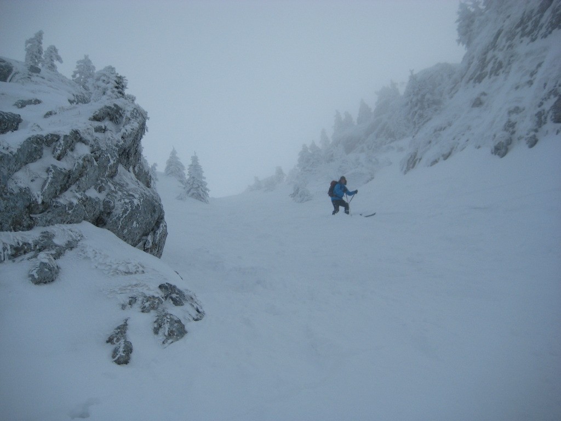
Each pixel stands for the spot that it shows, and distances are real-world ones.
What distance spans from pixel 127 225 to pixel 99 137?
103 inches

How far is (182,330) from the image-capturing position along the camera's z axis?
15.2 ft

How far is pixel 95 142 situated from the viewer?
686cm

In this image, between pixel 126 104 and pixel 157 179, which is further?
pixel 157 179

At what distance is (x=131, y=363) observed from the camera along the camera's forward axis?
3.79 metres

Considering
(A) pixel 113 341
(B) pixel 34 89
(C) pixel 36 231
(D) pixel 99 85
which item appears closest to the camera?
(A) pixel 113 341

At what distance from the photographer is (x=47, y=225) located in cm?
532

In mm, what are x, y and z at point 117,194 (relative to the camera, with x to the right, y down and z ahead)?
(-4578, -454, 7059)

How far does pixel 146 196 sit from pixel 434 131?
91.6ft

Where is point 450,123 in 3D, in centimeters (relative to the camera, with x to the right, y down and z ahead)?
(1671, -861, 2477)

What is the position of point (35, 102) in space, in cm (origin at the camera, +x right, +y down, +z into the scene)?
(-963, -424, 990)

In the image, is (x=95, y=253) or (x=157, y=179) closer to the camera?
(x=95, y=253)

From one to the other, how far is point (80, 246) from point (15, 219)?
119cm

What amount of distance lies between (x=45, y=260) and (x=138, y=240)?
8.95ft

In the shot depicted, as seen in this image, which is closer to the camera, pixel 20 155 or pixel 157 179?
pixel 20 155

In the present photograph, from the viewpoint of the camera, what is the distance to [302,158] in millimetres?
43875

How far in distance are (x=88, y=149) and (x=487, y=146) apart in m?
21.4

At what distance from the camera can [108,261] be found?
5285 mm

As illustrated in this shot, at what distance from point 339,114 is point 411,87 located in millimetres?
43031

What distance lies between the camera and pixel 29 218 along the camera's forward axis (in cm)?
510

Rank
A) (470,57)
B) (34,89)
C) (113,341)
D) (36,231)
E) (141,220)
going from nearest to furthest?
(113,341) < (36,231) < (141,220) < (34,89) < (470,57)

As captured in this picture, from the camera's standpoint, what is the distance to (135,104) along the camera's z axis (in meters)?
8.66

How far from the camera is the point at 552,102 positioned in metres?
13.5
